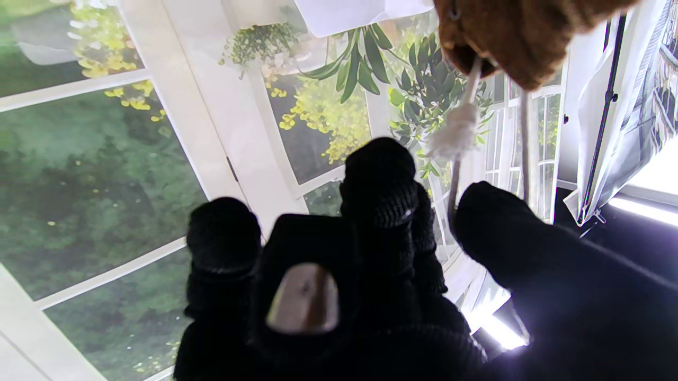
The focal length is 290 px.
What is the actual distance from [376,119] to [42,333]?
557mm

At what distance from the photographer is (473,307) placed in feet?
2.81

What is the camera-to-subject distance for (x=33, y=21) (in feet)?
0.93

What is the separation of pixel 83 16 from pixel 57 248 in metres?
0.26

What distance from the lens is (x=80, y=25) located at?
0.986 ft

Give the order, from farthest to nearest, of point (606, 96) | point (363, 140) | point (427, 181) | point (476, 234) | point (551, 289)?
point (606, 96) → point (427, 181) → point (363, 140) → point (476, 234) → point (551, 289)

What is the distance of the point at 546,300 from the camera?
0.204 ft

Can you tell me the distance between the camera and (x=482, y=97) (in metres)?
0.70

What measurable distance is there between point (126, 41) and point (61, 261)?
0.861ft

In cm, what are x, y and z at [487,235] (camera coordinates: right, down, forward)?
(3.9, 1.3, 8.0)

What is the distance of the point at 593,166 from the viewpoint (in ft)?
3.31

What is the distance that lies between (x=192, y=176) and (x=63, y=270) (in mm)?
173

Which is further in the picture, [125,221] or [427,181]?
[427,181]

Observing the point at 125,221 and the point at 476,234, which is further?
the point at 125,221

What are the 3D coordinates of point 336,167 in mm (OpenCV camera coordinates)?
(-18, -37, 530)

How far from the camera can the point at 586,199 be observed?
1.07 metres

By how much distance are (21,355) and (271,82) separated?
0.45 metres

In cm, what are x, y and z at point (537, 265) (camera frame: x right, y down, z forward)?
(4.4, 1.8, 6.7)

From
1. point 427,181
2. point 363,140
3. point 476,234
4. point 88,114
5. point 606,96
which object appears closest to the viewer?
point 476,234

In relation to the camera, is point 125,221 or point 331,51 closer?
point 125,221

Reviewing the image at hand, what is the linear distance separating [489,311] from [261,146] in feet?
2.89

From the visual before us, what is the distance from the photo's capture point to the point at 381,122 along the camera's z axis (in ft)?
1.84

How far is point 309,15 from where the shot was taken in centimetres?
41.3
